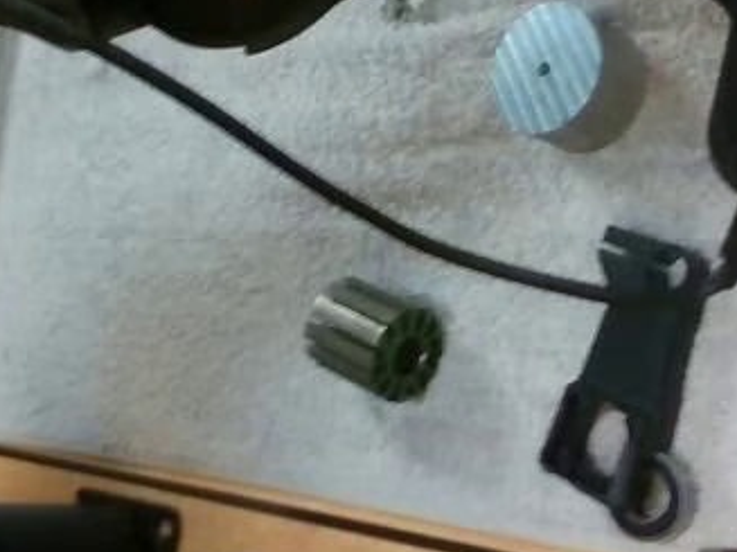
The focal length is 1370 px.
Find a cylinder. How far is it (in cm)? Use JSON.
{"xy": [375, 339], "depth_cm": 51.9}
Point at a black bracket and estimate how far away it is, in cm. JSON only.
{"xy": [636, 372], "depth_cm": 46.9}
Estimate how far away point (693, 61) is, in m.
0.488
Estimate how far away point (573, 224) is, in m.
0.511
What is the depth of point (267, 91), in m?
0.639
